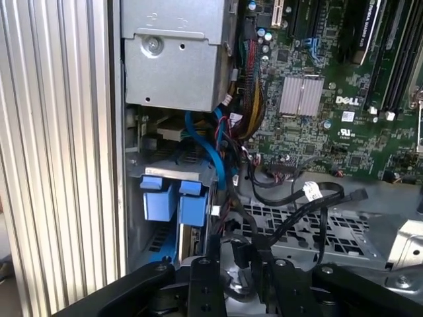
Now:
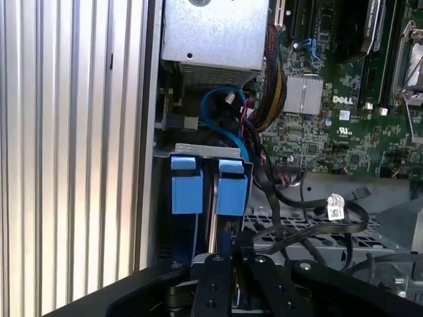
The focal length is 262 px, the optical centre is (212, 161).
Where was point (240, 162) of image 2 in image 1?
[199, 184]
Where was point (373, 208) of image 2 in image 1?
[374, 208]
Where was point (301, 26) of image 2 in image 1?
[305, 21]
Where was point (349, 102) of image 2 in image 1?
[355, 102]
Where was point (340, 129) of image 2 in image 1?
[342, 130]
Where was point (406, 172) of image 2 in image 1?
[414, 177]
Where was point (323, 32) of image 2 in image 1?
[330, 27]
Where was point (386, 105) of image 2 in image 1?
[394, 109]
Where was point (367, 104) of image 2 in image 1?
[371, 108]
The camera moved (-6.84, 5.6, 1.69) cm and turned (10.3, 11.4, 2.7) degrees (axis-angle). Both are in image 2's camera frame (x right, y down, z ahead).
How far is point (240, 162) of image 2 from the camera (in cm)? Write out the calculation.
Same point in image 1: (199, 184)
Lens distortion: small
With the camera's turn undone = (199, 184) rotated by (-10.3, -11.4, -2.7) degrees = (146, 236)
Parallax in x = 146 - 240 = -94 px
Pixels from centre = 146 - 212 = -66 px
Depth = (focal length × move right - pixels from centre × move ahead) / parallax = (262 × (-6.84) - (-66) × 1.69) / (-94) = (-1792.08 - (-111.54)) / (-94) = -1680.54 / (-94) = 17.9 cm
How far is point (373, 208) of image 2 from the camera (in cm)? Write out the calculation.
Same point in image 1: (374, 208)
Lens distortion: small
With the camera's turn undone = (374, 208) rotated by (-10.3, -11.4, -2.7) degrees = (317, 245)
Parallax in x = 317 - 373 = -56 px
Pixels from centre = 317 - 212 = 105 px
Depth = (focal length × move right - pixels from centre × move ahead) / parallax = (262 × (-6.84) - 105 × 1.69) / (-56) = (-1792.08 - 177.45) / (-56) = -1969.53 / (-56) = 35.2 cm
